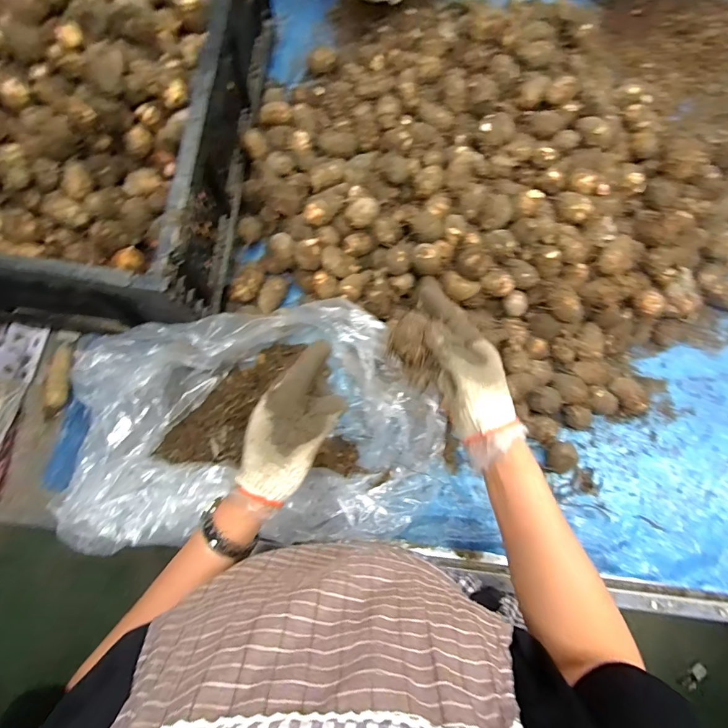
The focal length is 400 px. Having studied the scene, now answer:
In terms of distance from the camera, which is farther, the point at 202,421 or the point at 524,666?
the point at 202,421

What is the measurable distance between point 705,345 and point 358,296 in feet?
1.691

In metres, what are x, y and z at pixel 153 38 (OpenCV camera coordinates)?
(-0.300, -0.466, 0.578)

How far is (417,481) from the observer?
1.795ft

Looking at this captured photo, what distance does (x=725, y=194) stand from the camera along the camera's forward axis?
0.585m

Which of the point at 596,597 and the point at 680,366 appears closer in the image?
the point at 596,597

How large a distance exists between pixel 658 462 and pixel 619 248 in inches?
11.72

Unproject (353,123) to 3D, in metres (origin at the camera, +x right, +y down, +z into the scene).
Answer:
(-0.018, -0.393, 0.662)

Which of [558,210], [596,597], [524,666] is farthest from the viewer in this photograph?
[558,210]

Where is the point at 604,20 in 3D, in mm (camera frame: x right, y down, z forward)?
(432, -616, 726)

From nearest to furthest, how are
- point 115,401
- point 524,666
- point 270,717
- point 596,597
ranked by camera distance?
point 270,717 < point 524,666 < point 596,597 < point 115,401

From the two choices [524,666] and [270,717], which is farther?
[524,666]

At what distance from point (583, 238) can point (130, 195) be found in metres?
0.612

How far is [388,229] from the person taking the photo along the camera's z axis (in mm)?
569

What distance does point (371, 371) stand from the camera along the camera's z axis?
52.4 centimetres

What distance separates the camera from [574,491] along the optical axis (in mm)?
550

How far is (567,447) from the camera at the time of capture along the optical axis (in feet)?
1.762

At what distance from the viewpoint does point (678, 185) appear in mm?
599

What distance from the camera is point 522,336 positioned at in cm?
55.8

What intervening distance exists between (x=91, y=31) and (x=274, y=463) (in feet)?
2.056

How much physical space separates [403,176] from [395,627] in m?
0.532

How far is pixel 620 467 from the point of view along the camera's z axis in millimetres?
557

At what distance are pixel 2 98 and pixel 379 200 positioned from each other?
0.486m
